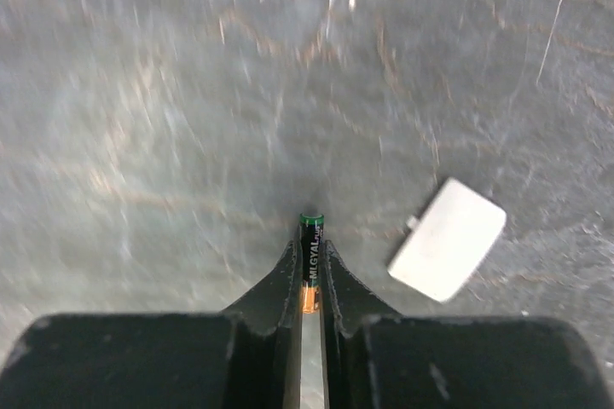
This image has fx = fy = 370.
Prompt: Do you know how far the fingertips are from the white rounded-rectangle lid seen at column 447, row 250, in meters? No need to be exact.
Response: 0.06 m

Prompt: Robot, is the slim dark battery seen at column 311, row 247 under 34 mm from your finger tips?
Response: yes

